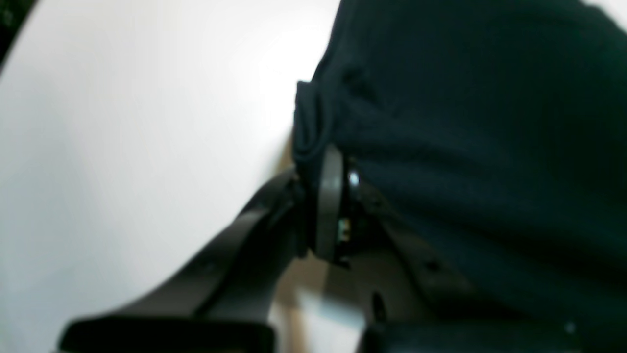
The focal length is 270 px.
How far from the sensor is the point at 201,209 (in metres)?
0.20

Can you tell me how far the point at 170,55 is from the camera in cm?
20.0

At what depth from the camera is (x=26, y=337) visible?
0.18 metres

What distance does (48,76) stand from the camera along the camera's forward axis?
18.9cm

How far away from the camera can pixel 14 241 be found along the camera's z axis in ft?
0.59

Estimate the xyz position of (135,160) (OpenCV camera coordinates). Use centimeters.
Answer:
(-13.4, -1.4, 19.4)

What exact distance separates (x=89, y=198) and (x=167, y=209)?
0.05m

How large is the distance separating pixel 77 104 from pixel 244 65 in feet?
0.40

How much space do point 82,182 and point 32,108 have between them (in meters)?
0.06

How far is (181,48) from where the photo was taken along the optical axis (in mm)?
202

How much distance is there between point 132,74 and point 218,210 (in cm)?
11.9

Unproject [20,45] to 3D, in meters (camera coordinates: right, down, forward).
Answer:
(-0.221, -0.099, 0.192)

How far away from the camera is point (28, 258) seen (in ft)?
0.59

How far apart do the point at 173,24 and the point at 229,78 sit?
59mm

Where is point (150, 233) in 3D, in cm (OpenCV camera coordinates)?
(-12.2, 3.9, 19.2)

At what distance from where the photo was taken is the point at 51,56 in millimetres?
191

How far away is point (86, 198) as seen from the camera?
0.616 ft

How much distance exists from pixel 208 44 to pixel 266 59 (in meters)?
0.04
